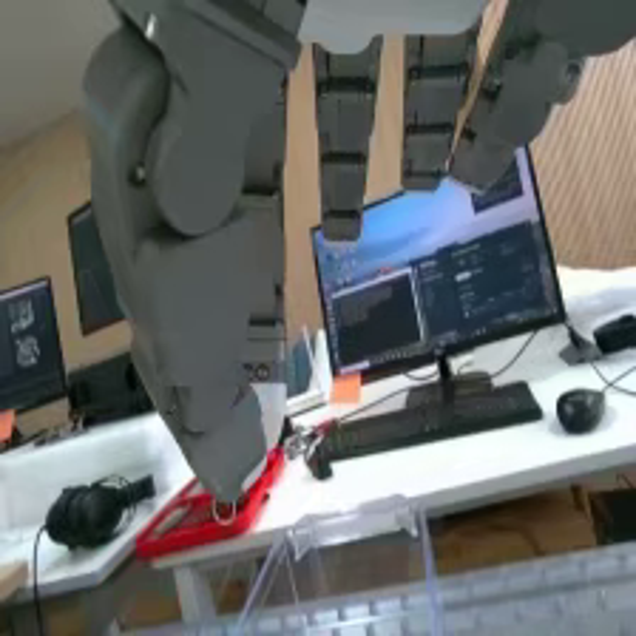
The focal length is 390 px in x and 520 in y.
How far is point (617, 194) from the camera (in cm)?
219.0
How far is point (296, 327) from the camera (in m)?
2.746
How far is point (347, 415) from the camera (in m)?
1.033
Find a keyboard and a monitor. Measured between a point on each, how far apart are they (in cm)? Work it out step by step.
Keyboard: at (501, 407), depth: about 71.8 cm
Monitor: at (450, 271), depth: about 90.8 cm
Difference in the image plane: about 21.0 cm
Depth difference = 90.8 - 71.8 = 19.0 cm
Distance = sqrt(difference in the image plane^2 + depth difference^2) = sqrt(21.0^2 + 19.0^2) = 28.3 cm
